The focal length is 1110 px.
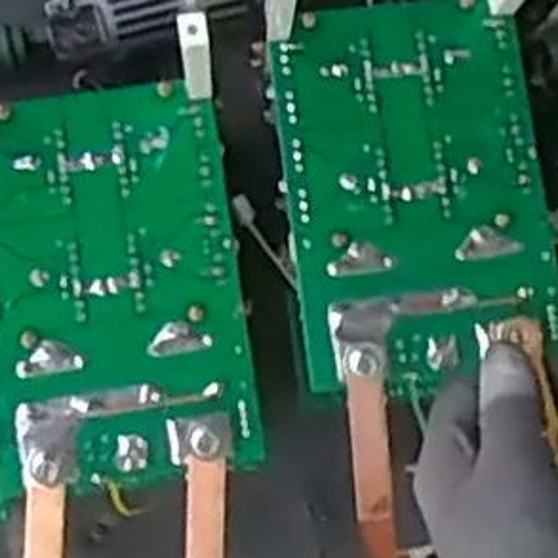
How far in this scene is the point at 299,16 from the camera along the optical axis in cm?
48.3

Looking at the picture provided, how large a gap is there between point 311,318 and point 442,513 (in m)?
0.094

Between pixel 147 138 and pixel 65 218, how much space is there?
0.163 feet

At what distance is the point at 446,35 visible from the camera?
0.486 meters

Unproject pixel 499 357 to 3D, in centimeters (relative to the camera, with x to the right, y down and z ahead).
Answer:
(9.1, 3.1, 46.6)

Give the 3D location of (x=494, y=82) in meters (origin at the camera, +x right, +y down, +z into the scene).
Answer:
(0.095, -0.086, 0.484)

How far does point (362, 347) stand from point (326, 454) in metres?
0.157

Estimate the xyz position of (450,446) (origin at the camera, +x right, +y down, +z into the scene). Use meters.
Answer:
(0.069, 0.066, 0.462)

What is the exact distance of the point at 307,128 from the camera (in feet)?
1.583

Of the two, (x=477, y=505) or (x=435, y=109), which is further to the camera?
(x=435, y=109)

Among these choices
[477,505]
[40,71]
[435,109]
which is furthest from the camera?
[40,71]

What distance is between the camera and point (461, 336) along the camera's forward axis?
481 millimetres

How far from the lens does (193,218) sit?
0.480m

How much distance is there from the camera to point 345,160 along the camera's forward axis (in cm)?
48.3

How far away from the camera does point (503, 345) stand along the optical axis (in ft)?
1.553

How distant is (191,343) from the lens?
47.6cm

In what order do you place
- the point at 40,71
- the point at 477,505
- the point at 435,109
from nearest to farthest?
the point at 477,505, the point at 435,109, the point at 40,71

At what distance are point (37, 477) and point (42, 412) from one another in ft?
0.085

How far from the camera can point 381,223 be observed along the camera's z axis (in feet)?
1.583

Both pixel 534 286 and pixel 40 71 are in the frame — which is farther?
pixel 40 71

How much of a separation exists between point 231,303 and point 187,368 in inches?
1.29

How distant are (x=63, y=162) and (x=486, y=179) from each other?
0.605 feet
